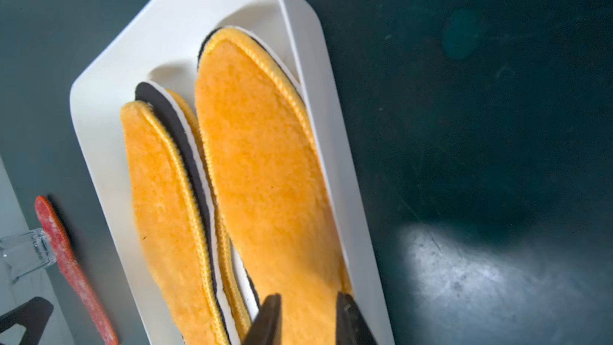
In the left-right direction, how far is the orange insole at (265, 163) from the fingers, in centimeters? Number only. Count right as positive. -1.9
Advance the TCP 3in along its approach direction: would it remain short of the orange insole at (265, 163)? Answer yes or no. no
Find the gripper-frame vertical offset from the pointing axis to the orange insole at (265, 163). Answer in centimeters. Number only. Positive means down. -4.3
